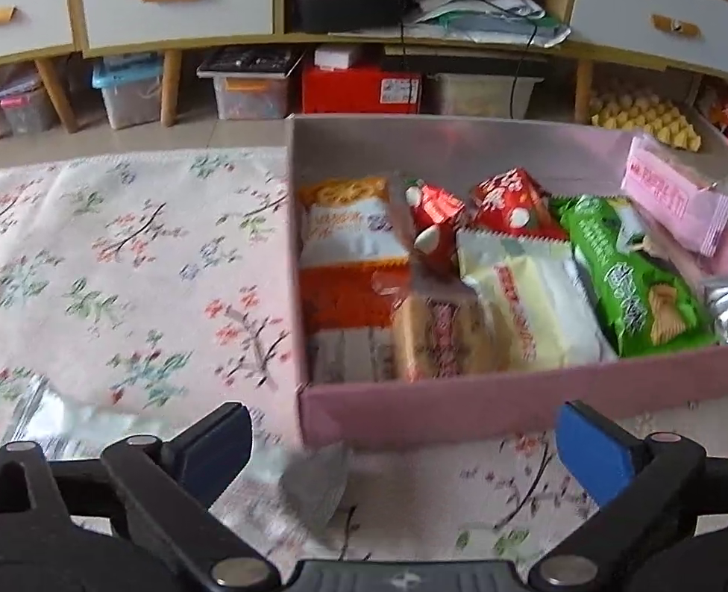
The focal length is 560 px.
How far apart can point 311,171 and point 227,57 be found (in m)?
0.762

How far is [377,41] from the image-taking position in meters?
0.922

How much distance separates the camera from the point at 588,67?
100.1 cm

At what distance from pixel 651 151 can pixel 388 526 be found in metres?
0.275

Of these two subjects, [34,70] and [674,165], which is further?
[34,70]

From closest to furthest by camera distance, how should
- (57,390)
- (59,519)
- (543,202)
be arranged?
(59,519), (57,390), (543,202)

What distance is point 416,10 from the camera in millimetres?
905

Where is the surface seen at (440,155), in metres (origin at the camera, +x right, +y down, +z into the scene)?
(0.047, -0.088, 0.339)

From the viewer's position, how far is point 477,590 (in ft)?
0.191

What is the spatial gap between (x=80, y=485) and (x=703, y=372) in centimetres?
23.9

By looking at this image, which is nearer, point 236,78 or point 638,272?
point 638,272

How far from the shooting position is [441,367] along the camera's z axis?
0.668 ft

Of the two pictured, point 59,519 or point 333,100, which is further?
point 333,100

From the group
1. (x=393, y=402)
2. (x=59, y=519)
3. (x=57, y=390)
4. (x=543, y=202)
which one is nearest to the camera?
(x=59, y=519)

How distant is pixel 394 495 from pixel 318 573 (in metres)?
0.147

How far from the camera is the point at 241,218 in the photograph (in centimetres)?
31.3

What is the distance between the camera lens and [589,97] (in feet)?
3.451

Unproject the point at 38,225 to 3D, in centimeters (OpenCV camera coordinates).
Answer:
(-20.2, -4.2, 29.9)

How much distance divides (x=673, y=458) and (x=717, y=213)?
0.238 metres

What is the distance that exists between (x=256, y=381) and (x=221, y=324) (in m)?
0.038

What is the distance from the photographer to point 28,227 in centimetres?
29.8

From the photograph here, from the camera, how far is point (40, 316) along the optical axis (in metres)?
0.252

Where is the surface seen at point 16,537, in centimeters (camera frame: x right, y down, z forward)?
(-4.8, 3.3, 6.0)
